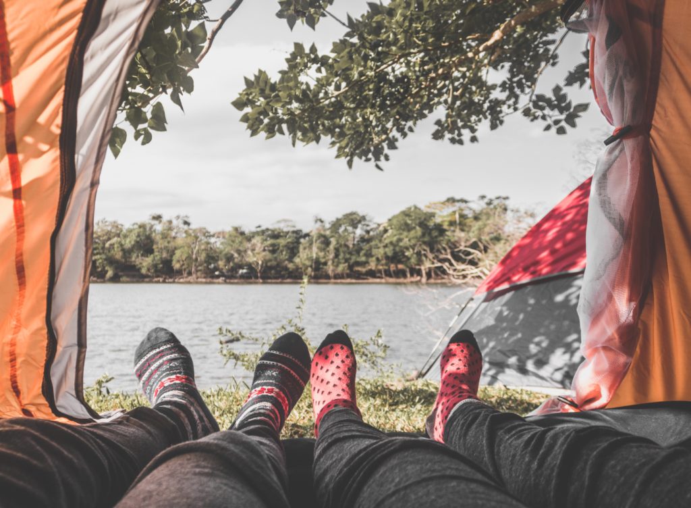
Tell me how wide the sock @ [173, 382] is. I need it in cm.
10.7 centimetres
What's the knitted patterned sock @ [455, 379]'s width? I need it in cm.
7.8 centimetres
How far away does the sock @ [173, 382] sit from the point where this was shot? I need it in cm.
97.5 centimetres
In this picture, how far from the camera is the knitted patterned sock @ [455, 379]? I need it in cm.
103.0 centimetres
